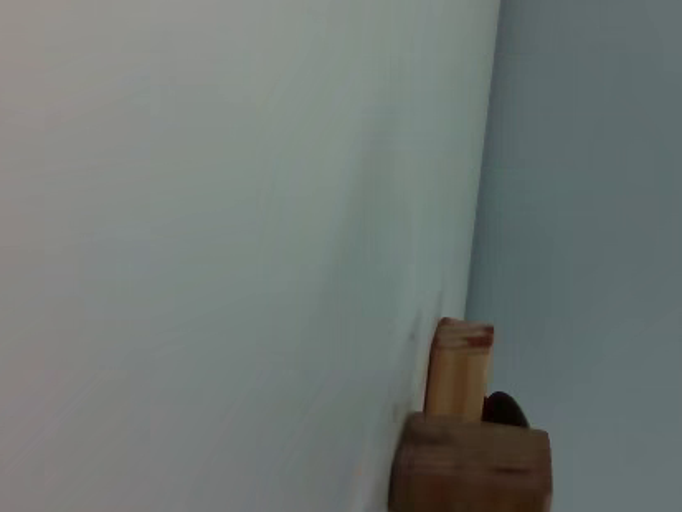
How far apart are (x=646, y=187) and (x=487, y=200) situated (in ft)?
0.243

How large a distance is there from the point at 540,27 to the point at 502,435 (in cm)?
29.3

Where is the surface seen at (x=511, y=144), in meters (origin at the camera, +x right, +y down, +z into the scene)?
(0.081, -0.053, 0.478)

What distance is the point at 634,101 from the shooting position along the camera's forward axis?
0.457 meters

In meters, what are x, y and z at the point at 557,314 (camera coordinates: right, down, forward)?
(0.108, 0.029, 0.501)

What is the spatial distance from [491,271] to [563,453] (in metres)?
0.106

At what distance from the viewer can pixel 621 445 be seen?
51.5 centimetres

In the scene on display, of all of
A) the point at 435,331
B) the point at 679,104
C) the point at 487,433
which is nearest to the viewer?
the point at 487,433

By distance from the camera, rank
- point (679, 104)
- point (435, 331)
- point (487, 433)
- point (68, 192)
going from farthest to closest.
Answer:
point (679, 104)
point (435, 331)
point (487, 433)
point (68, 192)

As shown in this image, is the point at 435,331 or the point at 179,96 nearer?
the point at 179,96

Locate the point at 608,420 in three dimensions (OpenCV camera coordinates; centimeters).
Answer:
(13.6, 8.3, 51.2)

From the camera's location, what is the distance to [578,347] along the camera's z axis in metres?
0.503

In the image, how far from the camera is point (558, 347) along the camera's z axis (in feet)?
1.659

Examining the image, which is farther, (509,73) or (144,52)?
(509,73)

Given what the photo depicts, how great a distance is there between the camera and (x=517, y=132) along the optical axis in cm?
47.6

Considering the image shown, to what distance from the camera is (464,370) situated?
258mm

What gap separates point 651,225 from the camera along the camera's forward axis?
47.4cm

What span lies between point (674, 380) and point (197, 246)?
0.468m

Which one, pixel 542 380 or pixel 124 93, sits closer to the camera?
pixel 124 93

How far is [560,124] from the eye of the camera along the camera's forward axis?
0.469 meters

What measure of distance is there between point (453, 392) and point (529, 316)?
25.6cm

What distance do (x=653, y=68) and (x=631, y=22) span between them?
0.90 inches

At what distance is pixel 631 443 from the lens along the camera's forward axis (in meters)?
0.514
